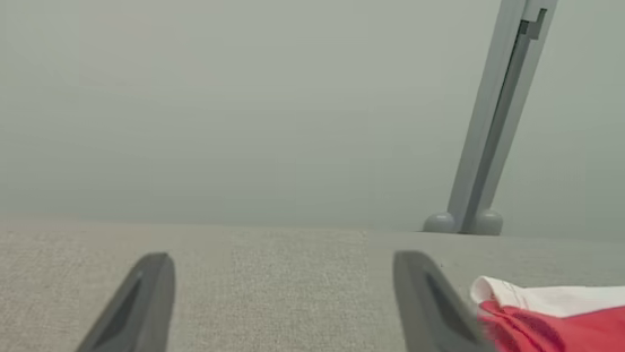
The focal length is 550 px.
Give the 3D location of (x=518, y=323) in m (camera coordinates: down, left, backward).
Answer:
(0.060, -0.084, -0.224)

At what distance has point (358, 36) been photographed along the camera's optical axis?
640mm

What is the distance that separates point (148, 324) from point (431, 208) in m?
0.688

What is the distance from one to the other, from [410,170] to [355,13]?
0.209 m

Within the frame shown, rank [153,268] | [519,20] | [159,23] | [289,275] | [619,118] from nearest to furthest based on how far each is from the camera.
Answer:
1. [153,268]
2. [289,275]
3. [159,23]
4. [519,20]
5. [619,118]

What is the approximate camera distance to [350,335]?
29.1 cm

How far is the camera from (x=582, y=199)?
2.541 ft

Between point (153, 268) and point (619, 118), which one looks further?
point (619, 118)

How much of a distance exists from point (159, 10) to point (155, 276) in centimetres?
56.1

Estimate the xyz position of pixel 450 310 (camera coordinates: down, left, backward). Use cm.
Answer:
(2.2, -2.2, -8.8)

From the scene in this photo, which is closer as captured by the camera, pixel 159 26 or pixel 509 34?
pixel 159 26

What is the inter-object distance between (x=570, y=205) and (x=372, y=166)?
11.62 inches

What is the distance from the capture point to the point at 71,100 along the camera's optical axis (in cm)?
62.7

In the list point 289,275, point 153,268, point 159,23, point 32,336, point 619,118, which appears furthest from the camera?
point 619,118

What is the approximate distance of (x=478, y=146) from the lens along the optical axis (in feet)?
2.356

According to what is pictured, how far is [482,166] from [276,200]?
274 mm

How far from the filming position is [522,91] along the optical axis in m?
0.700

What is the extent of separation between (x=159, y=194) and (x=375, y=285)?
0.416 m

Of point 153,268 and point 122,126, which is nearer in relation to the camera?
point 153,268

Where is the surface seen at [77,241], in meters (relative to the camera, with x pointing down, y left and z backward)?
(0.044, 0.159, -0.367)

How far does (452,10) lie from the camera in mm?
641

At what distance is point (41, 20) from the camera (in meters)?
0.590

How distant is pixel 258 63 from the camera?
0.637 m
